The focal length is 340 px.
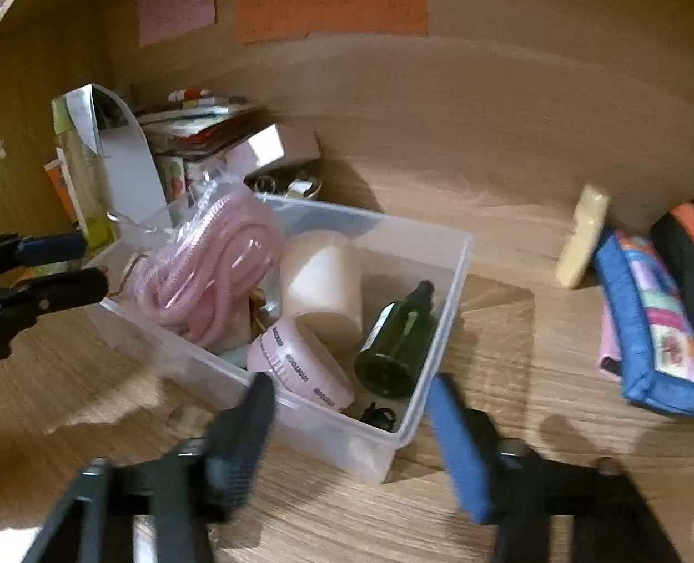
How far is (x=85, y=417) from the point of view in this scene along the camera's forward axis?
19.0cm

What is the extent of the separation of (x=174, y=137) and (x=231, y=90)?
0.118 m

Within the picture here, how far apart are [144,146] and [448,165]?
29.9 cm

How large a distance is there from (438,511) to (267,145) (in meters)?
0.317

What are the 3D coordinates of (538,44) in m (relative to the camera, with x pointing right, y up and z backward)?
(0.164, 0.209, -0.211)

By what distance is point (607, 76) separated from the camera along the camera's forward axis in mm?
196

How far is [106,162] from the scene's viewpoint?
12.61 inches

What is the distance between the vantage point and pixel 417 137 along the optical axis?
0.313 metres

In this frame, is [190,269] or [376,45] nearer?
[190,269]

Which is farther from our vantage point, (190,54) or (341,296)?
(190,54)

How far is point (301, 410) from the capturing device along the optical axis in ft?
0.430

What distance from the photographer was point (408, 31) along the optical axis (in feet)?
0.819

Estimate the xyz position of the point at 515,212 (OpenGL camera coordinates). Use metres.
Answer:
(0.171, 0.072, -0.316)

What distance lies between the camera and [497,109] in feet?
0.869

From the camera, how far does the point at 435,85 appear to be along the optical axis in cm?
27.5

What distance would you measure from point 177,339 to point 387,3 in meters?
0.321

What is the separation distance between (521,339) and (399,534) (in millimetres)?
173

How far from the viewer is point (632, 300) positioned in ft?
0.613

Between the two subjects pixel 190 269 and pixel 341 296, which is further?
pixel 341 296

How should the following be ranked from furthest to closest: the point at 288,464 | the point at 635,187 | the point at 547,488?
the point at 635,187 → the point at 288,464 → the point at 547,488

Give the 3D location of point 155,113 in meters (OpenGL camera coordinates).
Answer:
(-0.224, 0.199, -0.323)

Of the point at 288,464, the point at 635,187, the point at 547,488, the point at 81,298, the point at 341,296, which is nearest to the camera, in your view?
the point at 547,488

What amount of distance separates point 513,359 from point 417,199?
19.6cm
